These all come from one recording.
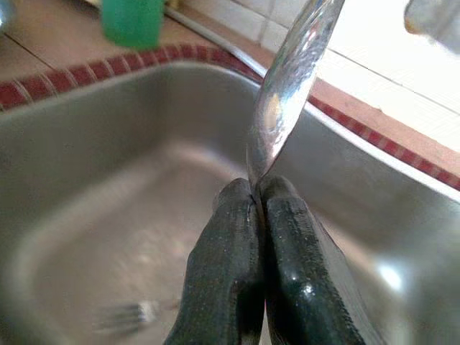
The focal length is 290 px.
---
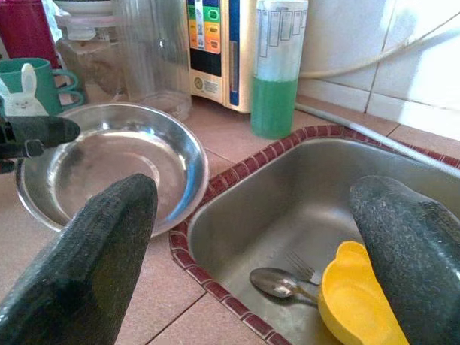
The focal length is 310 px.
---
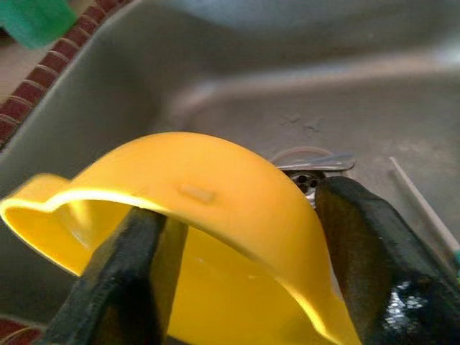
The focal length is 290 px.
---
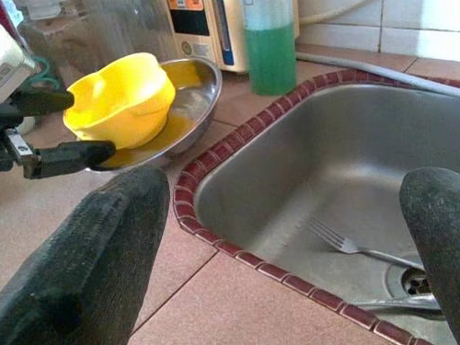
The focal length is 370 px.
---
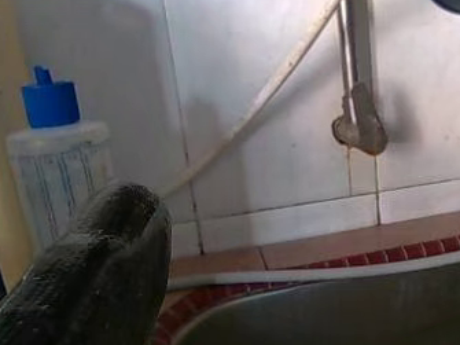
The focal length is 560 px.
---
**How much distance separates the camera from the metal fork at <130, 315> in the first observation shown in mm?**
It's 278 mm away.

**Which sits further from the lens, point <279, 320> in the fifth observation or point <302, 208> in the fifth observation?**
point <302, 208> in the fifth observation

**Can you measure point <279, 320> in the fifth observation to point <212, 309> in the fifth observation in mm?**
Around 64 mm, point to point.

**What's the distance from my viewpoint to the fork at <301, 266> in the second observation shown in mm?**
Maybe 444 mm.

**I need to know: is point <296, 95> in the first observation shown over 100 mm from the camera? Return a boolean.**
False

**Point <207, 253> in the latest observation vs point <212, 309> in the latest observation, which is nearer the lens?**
Point <212, 309> in the latest observation, I think.

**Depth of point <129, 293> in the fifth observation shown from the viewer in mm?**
It's about 81 mm away.

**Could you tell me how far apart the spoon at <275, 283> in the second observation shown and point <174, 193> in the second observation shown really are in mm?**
Best guess: 204 mm.

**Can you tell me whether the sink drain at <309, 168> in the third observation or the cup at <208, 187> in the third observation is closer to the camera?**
the cup

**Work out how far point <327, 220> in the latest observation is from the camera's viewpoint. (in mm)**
583 mm from the camera.

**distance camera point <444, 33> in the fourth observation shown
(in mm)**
Around 461 mm.

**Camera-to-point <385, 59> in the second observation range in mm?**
456 mm from the camera.

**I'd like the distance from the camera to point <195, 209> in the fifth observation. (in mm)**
I'd say 566 mm.

